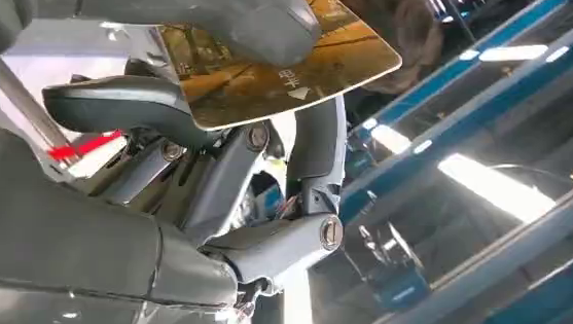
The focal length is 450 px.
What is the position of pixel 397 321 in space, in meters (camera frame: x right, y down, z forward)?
(0.604, 0.861, 2.444)

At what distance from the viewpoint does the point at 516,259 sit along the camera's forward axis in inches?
91.92

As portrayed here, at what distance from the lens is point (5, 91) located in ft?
5.833

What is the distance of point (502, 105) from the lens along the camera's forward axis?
13.386 feet

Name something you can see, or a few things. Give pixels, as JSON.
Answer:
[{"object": "card", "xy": [279, 71]}]

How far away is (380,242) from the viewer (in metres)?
2.289

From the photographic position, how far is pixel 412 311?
2431 mm

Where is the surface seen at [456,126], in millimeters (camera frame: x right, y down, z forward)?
(1604, -341, 4123)

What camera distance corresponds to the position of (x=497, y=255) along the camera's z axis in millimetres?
2341

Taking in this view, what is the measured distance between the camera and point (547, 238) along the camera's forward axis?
2.311 metres

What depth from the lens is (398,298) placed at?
2.224 meters
